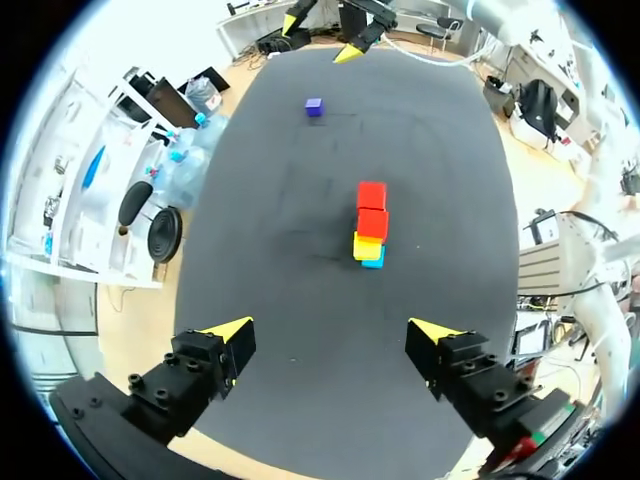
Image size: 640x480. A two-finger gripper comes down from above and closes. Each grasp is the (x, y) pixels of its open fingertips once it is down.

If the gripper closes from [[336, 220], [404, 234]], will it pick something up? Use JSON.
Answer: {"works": true}

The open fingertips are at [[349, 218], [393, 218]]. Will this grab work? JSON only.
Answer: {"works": true}

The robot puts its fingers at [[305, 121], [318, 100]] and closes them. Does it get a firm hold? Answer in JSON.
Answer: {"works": true}

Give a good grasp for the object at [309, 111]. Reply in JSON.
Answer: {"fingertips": [[304, 110], [327, 110]]}

